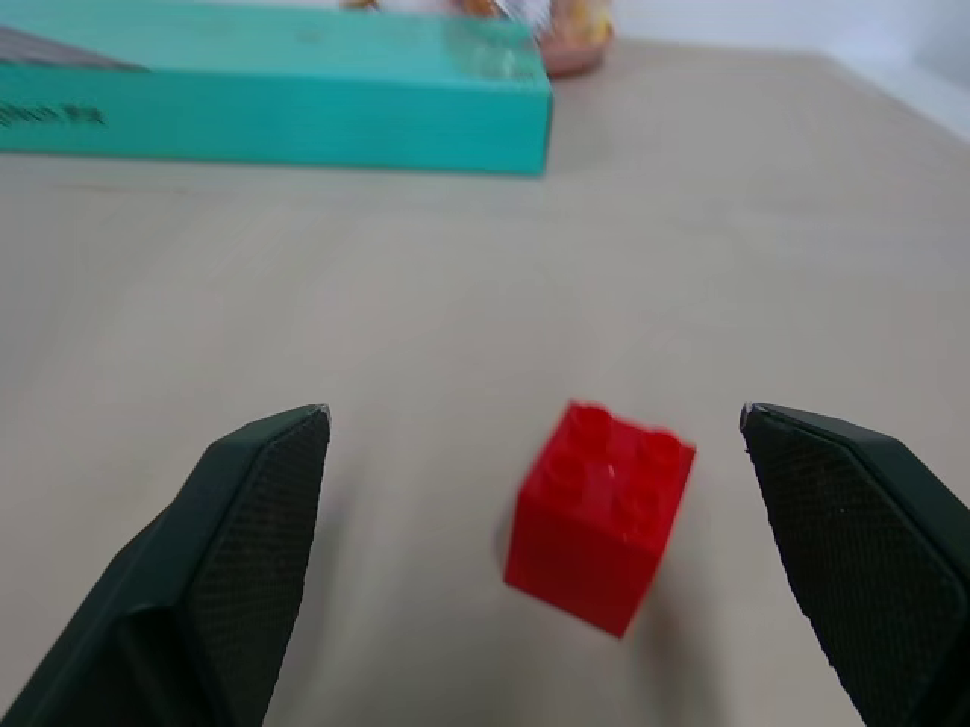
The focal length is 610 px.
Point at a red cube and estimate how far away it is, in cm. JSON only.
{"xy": [602, 512], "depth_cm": 11.9}
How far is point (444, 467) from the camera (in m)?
0.165
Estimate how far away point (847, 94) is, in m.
0.478
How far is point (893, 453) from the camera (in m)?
0.073
